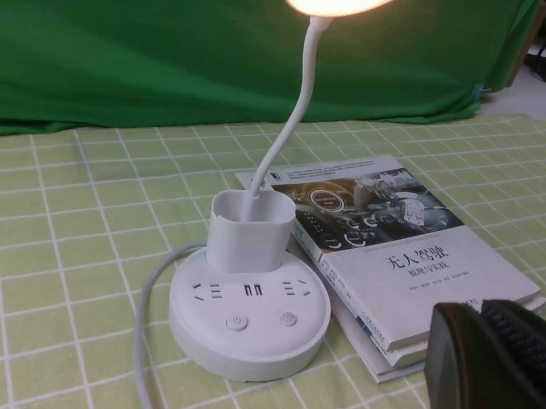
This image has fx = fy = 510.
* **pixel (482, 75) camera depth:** 844 mm.
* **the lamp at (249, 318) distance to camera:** 401 mm.
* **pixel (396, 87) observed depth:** 788 mm.
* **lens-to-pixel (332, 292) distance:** 462 mm.
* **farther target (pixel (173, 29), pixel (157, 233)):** Pixel (173, 29).
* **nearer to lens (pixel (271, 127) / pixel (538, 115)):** Pixel (271, 127).
